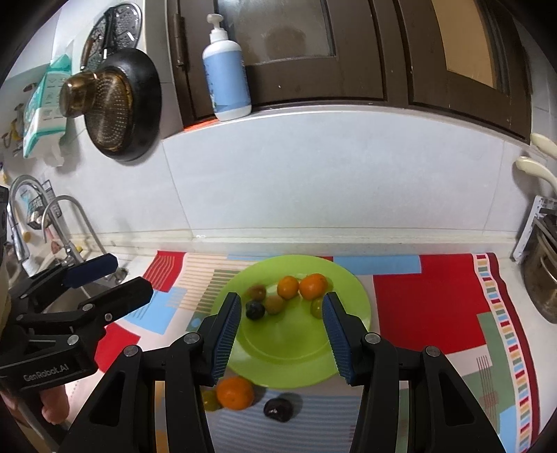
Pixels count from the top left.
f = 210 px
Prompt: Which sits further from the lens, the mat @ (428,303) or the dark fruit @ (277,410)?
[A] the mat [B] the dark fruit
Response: A

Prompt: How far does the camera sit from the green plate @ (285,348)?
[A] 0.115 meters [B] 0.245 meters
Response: B

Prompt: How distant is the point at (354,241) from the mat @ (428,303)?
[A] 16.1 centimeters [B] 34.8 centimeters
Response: A

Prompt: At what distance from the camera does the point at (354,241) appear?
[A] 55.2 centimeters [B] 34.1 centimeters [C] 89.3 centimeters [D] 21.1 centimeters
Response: B

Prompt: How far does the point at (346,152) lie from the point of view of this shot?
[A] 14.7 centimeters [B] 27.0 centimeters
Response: B

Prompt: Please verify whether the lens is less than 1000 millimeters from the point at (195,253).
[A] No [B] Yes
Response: B

